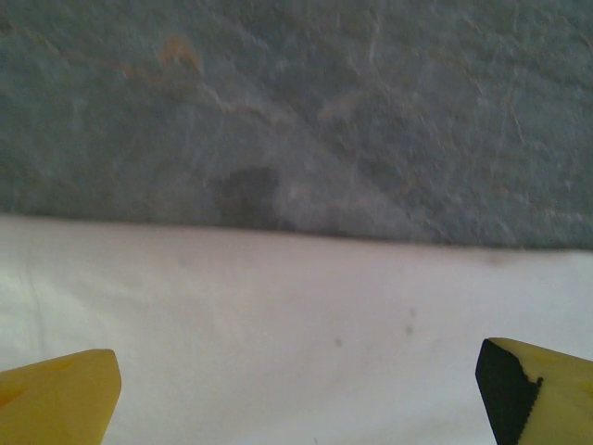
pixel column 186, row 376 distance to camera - 17.3 centimeters.
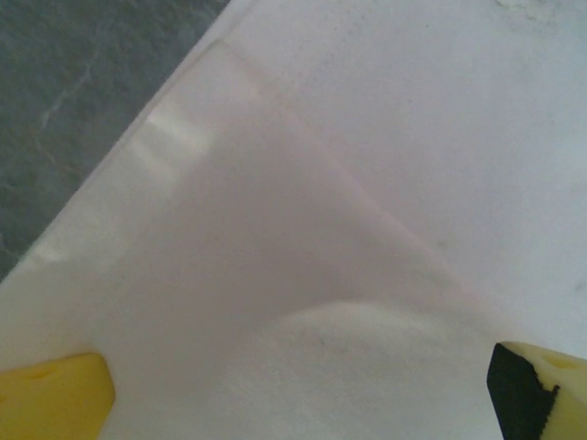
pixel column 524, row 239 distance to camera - 11.0 centimeters.
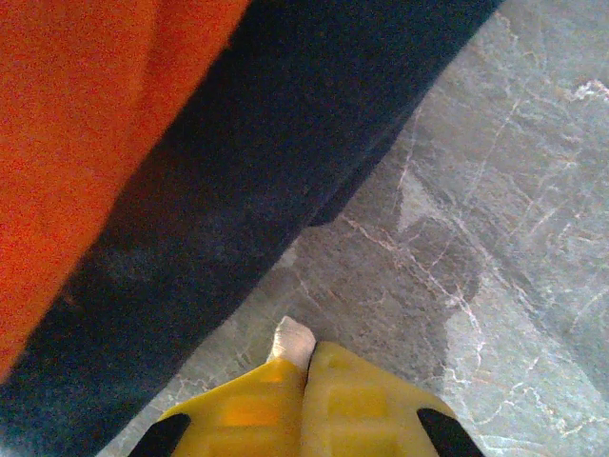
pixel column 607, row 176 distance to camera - 8.4 centimeters.
